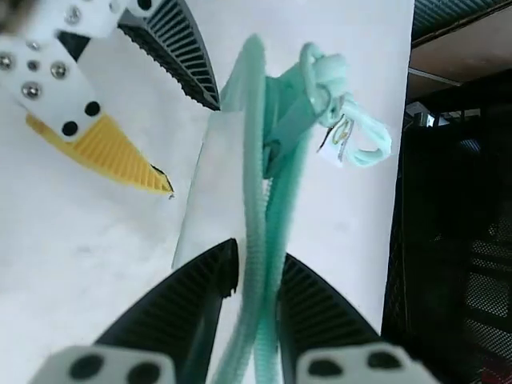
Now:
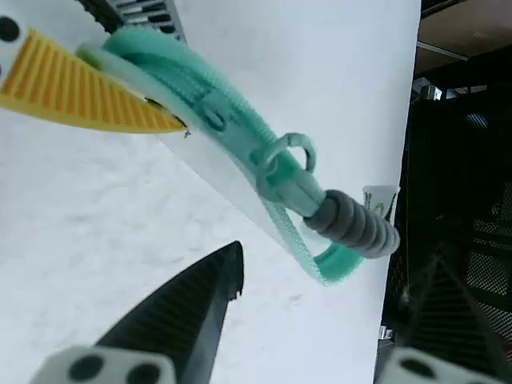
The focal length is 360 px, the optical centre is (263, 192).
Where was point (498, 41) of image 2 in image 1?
[489, 66]
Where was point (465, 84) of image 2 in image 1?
[459, 108]
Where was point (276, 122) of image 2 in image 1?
hidden
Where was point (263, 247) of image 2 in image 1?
hidden
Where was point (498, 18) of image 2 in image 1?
[488, 45]
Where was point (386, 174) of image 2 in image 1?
[384, 198]
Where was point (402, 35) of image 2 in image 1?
[394, 67]
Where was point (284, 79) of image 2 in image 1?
hidden
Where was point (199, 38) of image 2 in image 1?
hidden
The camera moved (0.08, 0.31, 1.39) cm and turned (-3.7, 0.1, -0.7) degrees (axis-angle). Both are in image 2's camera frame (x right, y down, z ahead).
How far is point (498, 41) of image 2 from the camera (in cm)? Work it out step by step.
Match in image 1: (489, 66)
Lens distortion: small
Corrected for the turn = (489, 66) rotated by (3.7, -0.1, 0.7) degrees = (495, 42)
Shift in x = 495 - 498 = -3 px, too small to triangulate
Depth ~ 112.8 cm
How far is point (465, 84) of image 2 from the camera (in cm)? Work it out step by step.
Match in image 1: (459, 108)
Lens distortion: small
Corrected for the turn = (459, 108) rotated by (3.7, -0.1, 0.7) degrees = (463, 86)
Shift in x = 463 - 465 = -2 px, too small to triangulate
Depth ~ 137.5 cm
